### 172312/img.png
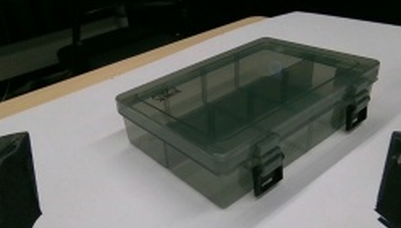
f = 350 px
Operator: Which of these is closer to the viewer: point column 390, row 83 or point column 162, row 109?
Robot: point column 162, row 109
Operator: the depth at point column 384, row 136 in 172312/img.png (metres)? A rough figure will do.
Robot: 0.31 meters
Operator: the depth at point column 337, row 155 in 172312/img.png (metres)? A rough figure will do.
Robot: 0.29 meters
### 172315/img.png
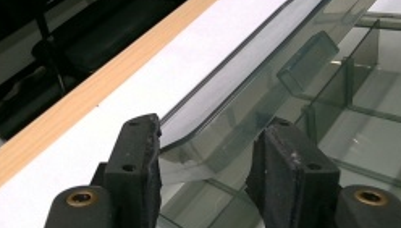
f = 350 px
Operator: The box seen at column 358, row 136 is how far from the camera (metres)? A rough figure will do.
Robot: 0.23 meters
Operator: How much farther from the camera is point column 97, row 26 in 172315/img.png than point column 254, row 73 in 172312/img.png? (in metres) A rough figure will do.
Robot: 0.70 meters
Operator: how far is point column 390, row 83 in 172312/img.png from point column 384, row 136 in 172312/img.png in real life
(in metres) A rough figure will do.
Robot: 0.11 meters
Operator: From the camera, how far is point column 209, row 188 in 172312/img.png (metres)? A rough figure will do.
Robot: 0.24 meters
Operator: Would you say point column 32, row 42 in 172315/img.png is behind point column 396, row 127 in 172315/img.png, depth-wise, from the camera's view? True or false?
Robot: true
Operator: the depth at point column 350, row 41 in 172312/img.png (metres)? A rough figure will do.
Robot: 0.52 meters
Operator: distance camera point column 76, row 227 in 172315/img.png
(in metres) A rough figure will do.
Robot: 0.06 meters
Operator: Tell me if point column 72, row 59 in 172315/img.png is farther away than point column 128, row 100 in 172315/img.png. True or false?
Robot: true
